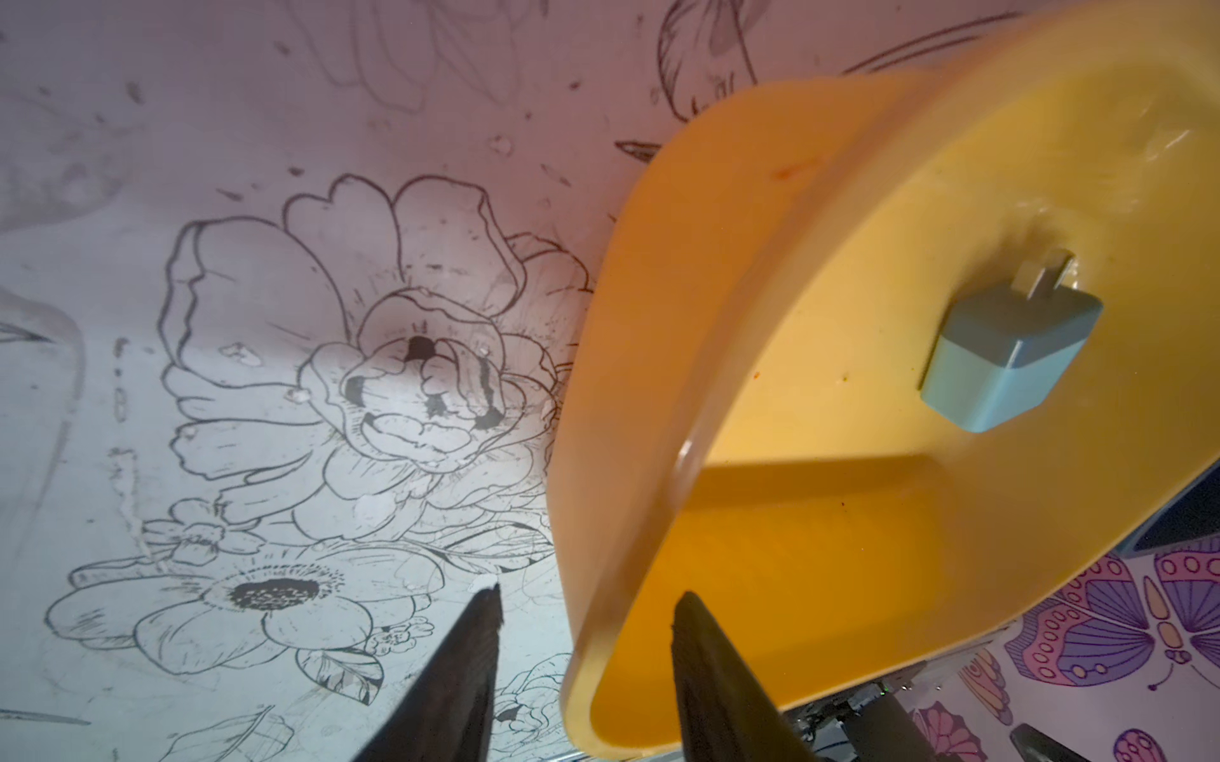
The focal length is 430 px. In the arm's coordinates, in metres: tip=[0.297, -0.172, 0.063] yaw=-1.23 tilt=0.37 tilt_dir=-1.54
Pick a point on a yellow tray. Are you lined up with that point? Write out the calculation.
Yellow tray: pixel (760, 474)
Where the gripper would land: (533, 452)
Error right in the picture ≈ 0.088 m
Error up in the picture ≈ -0.032 m
Picture right, in the arm's axes = (cos(yaw), sin(yaw)) = (cos(-1.23), sin(-1.23)) = (0.334, -0.942)
Picture up, in the arm's axes = (-sin(yaw), cos(yaw)) = (0.942, 0.334)
Move = error right · picture right + error up · picture up = 0.088 · (0.334, -0.942) + (-0.032) · (0.942, 0.334) = (-0.001, -0.094) m
New position = tip + move = (0.297, -0.172) + (-0.001, -0.094) = (0.296, -0.266) m
Length of the move = √((-0.001)² + (-0.094)²) = 0.094 m
Lined up (within 0.02 m)? 0.094 ≥ 0.02, so no
